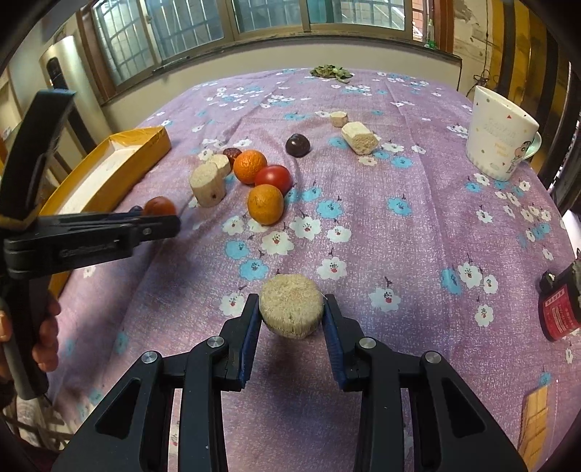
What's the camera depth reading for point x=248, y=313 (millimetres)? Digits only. 97
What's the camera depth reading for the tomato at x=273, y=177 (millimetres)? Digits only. 185
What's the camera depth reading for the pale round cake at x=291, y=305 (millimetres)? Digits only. 100
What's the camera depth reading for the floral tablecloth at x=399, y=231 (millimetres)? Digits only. 162
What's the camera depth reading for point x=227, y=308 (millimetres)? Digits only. 141
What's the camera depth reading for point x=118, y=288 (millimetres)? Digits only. 162
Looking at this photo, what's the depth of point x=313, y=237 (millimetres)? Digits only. 169
